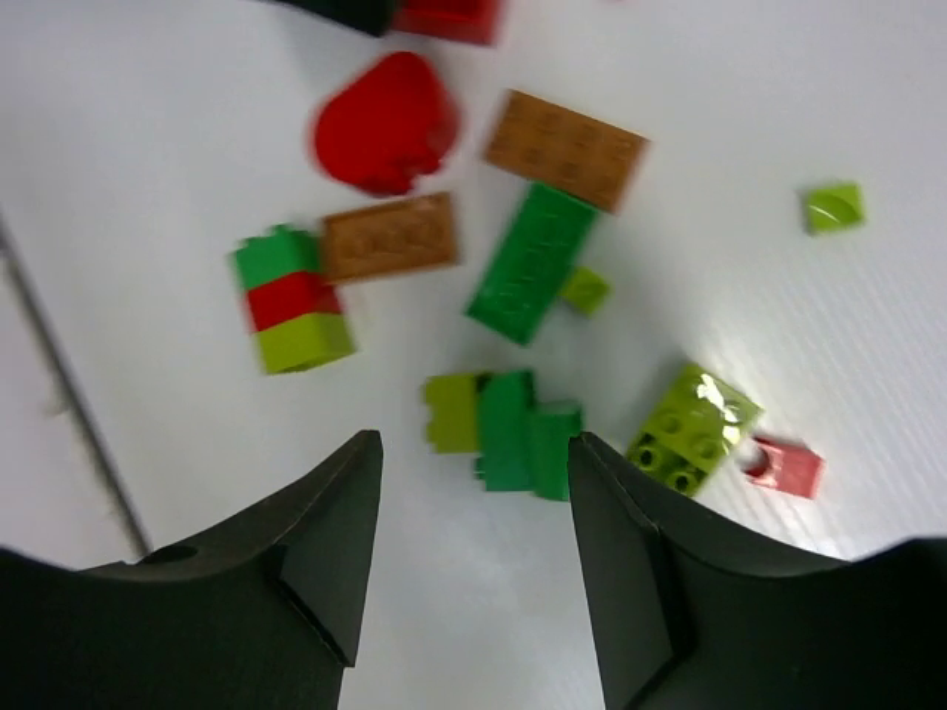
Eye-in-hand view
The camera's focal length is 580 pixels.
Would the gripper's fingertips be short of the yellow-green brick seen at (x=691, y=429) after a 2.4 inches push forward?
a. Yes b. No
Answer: b. No
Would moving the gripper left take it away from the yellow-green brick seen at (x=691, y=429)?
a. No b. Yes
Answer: b. Yes
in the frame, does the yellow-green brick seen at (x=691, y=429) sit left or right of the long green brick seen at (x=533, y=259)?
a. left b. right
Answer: b. right
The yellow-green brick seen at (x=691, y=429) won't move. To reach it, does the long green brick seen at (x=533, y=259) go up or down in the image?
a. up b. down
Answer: b. down
